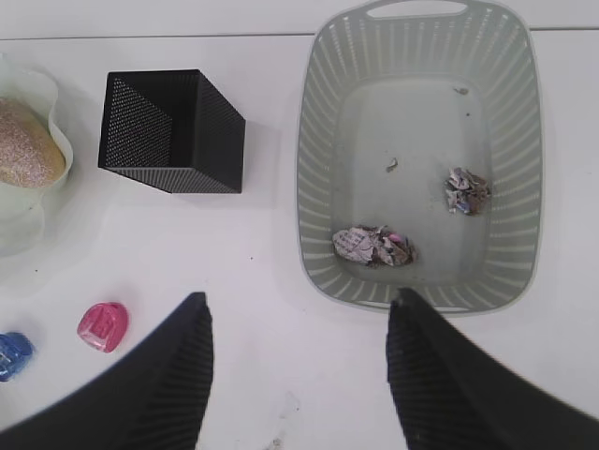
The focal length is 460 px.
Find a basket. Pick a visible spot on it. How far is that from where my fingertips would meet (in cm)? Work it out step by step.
Where the fingertips would meet: at (296, 303), depth ≈ 12.1 cm
Basket: at (318, 142), depth ≈ 36.9 cm
Forward = object depth − fingertip depth = 36.9 − 12.1 = 24.8 cm
Right of the fingertips ≈ 1.5 cm
Down from the fingertips ≈ -7.8 cm
Distance = √(forward² + right² + down²) = √(24.8² + 1.5² + (-7.8)²) = 26.0 cm
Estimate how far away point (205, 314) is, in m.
0.108
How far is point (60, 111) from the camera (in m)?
0.474
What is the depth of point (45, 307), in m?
0.443
